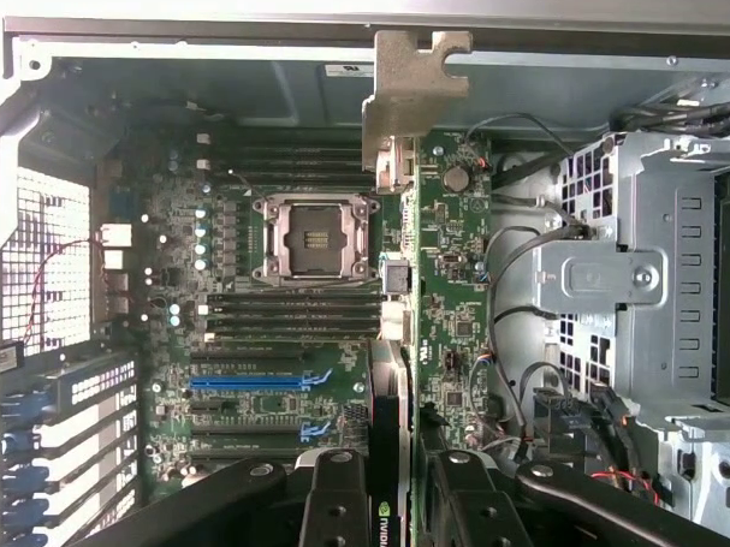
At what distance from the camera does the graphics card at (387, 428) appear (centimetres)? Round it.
13
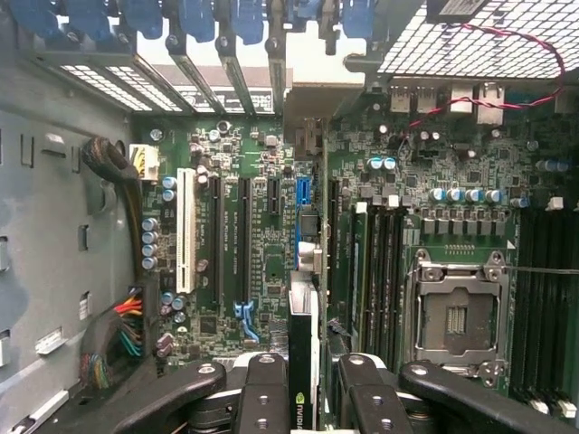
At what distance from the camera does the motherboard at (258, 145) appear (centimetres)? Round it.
25
